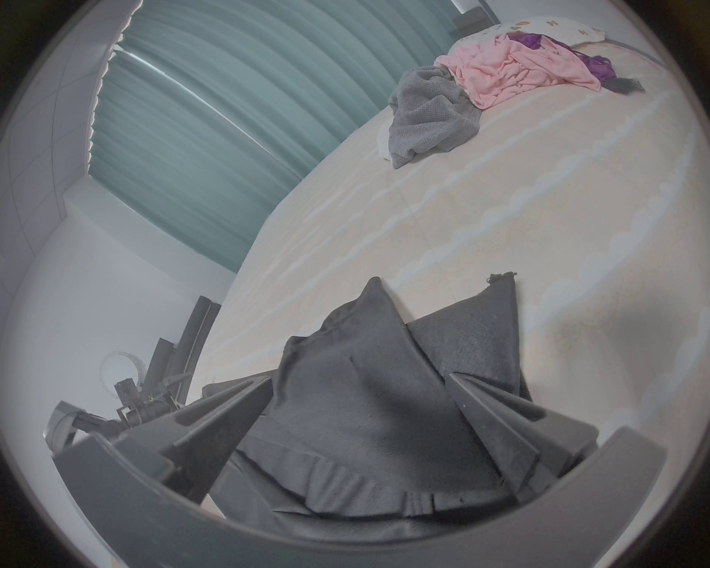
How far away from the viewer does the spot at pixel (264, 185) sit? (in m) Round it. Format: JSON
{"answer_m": 1.43}
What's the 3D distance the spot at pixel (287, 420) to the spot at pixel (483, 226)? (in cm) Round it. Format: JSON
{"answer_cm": 23}
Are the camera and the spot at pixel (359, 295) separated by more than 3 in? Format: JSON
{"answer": true}
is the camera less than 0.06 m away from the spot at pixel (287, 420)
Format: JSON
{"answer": false}
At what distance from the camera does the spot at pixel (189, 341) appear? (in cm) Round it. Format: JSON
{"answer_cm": 159}
